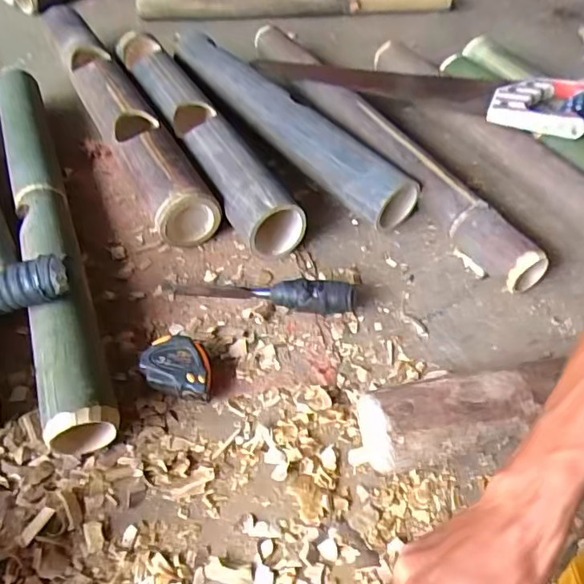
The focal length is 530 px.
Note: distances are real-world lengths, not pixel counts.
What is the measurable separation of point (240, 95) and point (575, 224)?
19.32 inches

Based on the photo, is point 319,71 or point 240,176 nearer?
point 240,176

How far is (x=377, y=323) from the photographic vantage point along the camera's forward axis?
584 mm

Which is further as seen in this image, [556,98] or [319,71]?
[319,71]

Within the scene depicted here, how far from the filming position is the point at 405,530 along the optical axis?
0.450 metres

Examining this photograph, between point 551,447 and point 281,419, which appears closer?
point 551,447

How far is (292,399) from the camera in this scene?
20.58 inches

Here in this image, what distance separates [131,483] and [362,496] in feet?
0.675

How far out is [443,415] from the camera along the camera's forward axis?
1.458 ft

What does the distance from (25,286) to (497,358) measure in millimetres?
478

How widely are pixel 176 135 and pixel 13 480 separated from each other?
473 mm

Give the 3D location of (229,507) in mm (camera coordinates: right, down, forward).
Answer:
(-55, 189, 460)

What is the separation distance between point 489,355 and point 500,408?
4.52 inches

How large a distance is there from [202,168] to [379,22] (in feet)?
2.027

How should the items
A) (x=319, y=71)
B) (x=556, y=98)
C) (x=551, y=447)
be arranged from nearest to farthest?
(x=551, y=447) < (x=556, y=98) < (x=319, y=71)

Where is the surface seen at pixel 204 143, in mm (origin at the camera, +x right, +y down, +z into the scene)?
(-113, -192, 677)

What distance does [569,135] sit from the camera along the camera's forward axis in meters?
0.675

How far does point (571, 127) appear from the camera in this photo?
2.172ft

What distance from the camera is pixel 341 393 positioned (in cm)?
52.7

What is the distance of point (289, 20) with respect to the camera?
108.9cm

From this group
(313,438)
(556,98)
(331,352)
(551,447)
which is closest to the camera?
(551,447)

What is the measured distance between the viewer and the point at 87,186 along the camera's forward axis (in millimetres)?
731

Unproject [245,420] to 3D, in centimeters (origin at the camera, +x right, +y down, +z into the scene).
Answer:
(-4.6, 12.5, 51.0)
